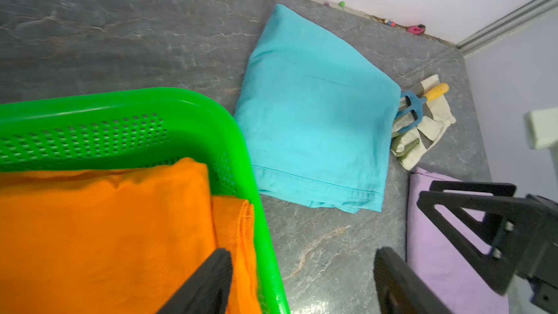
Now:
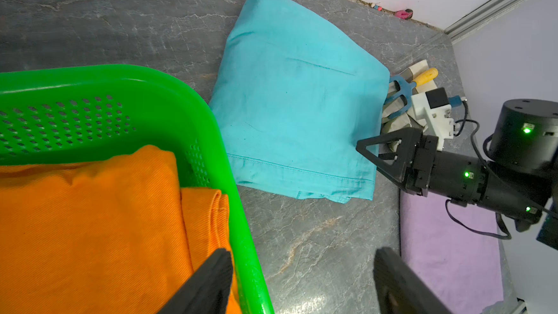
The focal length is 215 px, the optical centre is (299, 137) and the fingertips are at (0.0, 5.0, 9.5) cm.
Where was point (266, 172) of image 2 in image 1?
[282, 182]
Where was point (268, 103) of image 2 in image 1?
[286, 117]
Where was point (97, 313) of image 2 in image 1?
[137, 303]
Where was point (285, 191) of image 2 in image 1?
[299, 200]
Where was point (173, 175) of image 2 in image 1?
[206, 185]
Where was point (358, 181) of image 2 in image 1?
[367, 193]
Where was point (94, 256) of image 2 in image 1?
[135, 253]
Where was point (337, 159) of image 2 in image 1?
[348, 171]
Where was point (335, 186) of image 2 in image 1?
[345, 197]
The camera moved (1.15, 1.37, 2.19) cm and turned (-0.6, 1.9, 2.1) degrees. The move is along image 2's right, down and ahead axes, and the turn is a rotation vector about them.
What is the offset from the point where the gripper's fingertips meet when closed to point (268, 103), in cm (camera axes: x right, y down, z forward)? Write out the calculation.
Match in image 1: (286, 117)
Lens distortion: small, but non-square pixels can throw off triangulation
Estimated depth ≈ 29.2 cm
Right of the camera ≈ -4.3 cm
Down from the camera ≈ -4.3 cm
Offset = (right, down, depth) - fingertips = (-4.3, -4.3, 29.2) - (0.0, 5.0, 9.5) = (-4.3, -9.3, 19.7) cm
Would closing now pinch that exact spot? no
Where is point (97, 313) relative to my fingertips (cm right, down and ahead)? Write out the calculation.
Match in image 1: (137, 303)
Lens distortion: small
Corrected for the turn = (137, 303) rotated by (0.6, -1.9, -2.1) degrees = (133, 310)
Disparity in x = 133 - 97 = 36 px
Pixels from centre = 133 - 299 = -166 px
Depth = (focal length · move right - pixels from centre · move ahead) / disparity = (215 · 1.15 - (-166) · 2.19) / 36 = (247.25 - (-363.54)) / 36 = 610.79 / 36 = 17.0 cm
Right of the camera ≈ -16.0 cm
Down from the camera ≈ 13.1 cm
Offset = (right, down, depth) - fingertips = (-16.0, 13.1, 17.0) - (0.0, 5.0, 9.5) = (-16.0, 8.1, 7.5) cm
Would closing now pinch that exact spot? no
